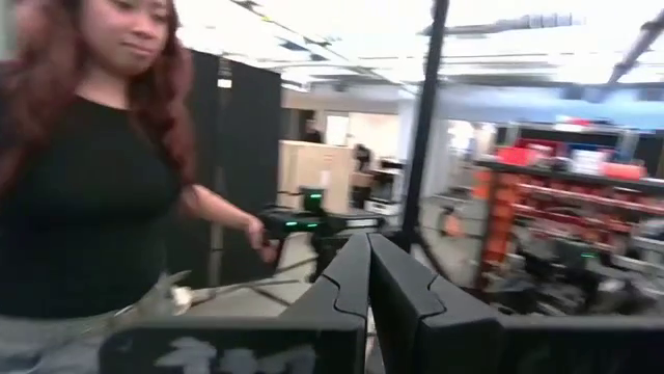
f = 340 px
3.5 feet: is point (140, 85) farther than that from the camera? Yes or no?
Answer: No.
Is point (270, 291) less than 3 feet out from the lens? Yes or no?
Answer: No.
From the camera's point of view, which is nearer: point (389, 270) or point (501, 248)?
Answer: point (389, 270)
